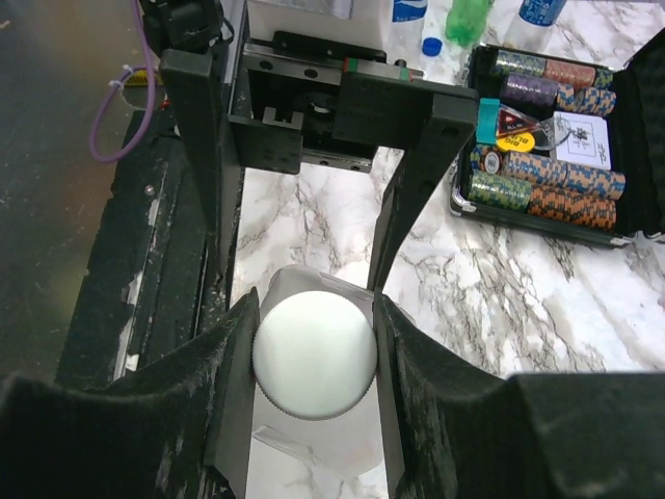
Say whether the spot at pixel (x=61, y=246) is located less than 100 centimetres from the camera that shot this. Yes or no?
yes
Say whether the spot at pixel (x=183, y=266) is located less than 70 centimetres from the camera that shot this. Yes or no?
yes
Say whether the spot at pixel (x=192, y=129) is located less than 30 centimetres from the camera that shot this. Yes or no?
yes
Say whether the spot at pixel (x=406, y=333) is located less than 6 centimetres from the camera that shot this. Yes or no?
no
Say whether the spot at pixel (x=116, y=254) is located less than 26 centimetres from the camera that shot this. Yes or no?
no
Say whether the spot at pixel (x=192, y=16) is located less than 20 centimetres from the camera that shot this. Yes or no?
no
